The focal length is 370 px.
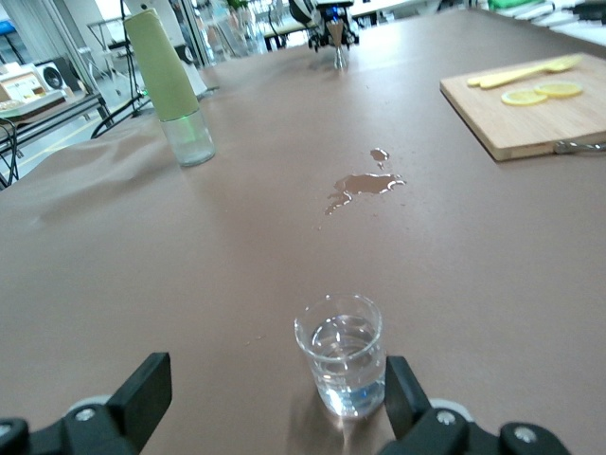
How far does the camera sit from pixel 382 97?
732mm

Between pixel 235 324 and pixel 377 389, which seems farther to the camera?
pixel 235 324

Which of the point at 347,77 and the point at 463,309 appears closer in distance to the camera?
the point at 463,309

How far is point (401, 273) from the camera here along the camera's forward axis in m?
0.311

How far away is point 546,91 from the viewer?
51.6cm

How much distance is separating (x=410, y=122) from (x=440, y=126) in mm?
54

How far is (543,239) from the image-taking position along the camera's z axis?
0.308 m

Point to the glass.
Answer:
(341, 367)

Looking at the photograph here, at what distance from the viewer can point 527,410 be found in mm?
201

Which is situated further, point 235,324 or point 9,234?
point 9,234

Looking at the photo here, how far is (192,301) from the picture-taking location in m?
0.338

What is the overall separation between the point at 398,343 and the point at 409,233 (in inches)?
5.08

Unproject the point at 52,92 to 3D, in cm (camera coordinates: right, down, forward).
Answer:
(-126.4, -68.3, 181.3)

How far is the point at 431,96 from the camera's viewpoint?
2.206ft

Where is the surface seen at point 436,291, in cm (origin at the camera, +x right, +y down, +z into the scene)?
(10.2, 4.9, 28.6)

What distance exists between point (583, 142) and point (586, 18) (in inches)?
29.94

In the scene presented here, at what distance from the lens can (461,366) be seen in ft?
0.757

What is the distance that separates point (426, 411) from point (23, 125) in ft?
6.105
